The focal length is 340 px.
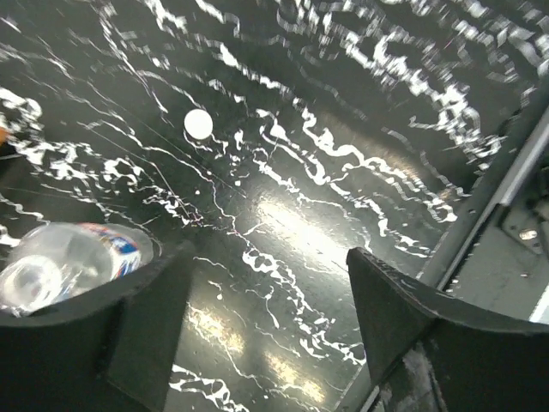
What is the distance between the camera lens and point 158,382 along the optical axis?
4.42 inches

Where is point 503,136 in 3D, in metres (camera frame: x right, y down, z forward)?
(0.311, -0.100, 0.453)

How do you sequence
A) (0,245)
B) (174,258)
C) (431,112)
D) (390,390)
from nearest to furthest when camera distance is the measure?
(390,390)
(174,258)
(0,245)
(431,112)

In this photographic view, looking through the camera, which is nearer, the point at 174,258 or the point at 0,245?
the point at 174,258

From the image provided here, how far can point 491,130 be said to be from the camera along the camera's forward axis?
450 millimetres

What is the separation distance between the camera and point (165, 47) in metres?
0.397

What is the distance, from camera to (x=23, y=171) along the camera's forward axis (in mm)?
372

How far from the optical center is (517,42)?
1.508 ft

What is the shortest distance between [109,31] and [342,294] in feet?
1.386

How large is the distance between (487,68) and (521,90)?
0.058 m

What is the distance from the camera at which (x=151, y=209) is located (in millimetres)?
389

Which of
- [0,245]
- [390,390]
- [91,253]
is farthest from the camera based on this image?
[0,245]

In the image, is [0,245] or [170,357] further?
[0,245]

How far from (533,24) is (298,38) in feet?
1.107

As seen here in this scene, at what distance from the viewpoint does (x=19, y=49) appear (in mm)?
377

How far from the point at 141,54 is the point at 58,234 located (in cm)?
25.8

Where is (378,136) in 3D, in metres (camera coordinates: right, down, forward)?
(0.132, -0.093, 0.428)

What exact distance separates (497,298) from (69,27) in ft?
2.070

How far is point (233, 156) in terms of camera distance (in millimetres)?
403

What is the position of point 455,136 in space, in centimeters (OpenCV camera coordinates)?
(24.0, -9.8, 44.3)

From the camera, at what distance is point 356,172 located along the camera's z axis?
1.388 ft

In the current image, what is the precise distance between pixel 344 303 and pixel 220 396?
184mm
